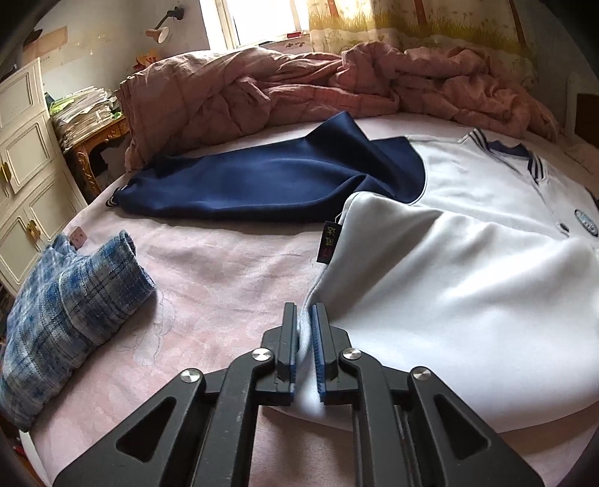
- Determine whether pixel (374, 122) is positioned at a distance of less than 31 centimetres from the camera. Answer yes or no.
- No
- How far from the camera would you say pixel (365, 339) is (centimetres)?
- It's 11.1 centimetres away.
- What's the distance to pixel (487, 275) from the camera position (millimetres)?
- The camera is 115 millimetres from pixel (487, 275).
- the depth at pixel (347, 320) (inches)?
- Roughly 4.8 inches from the viewpoint.
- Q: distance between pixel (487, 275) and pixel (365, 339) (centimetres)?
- Somewhere around 9.7 centimetres.
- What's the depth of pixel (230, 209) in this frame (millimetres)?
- It's roughly 220 millimetres from the lens.
